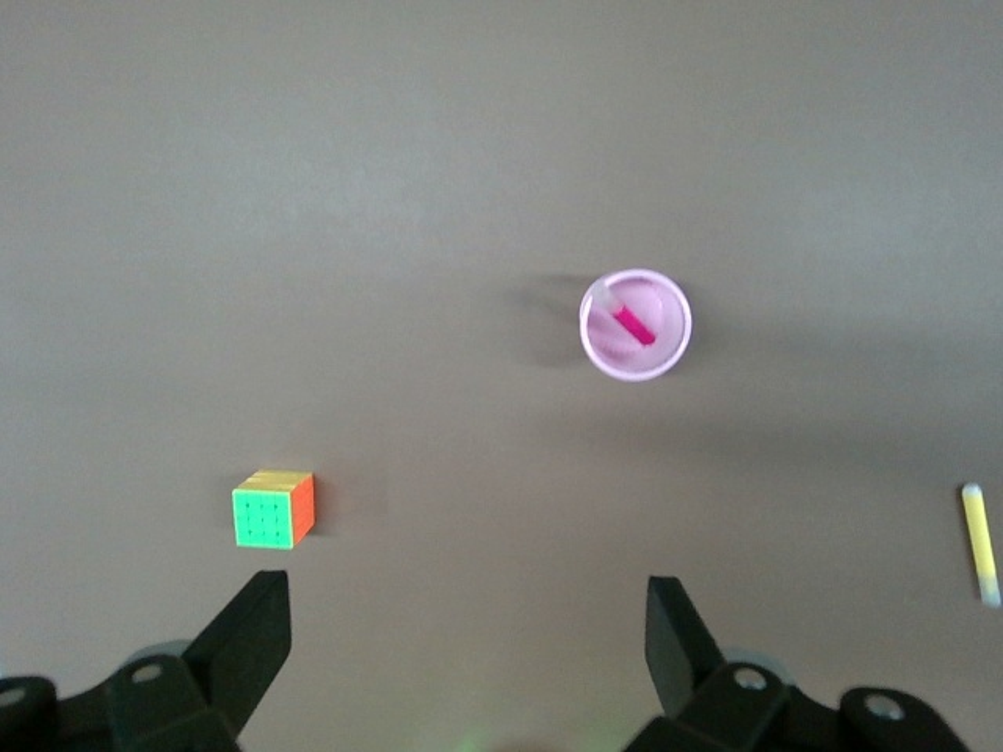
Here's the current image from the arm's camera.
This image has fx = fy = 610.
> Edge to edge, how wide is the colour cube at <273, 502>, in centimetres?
It's about 7.7 centimetres across.
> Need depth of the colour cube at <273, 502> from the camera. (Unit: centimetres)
59.4 centimetres or so.
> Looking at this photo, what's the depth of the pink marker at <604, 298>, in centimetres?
48.4 centimetres, roughly.
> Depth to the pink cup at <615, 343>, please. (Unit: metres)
Close to 0.588 metres.
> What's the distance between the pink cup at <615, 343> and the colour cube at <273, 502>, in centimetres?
Around 36.8 centimetres, point to point.
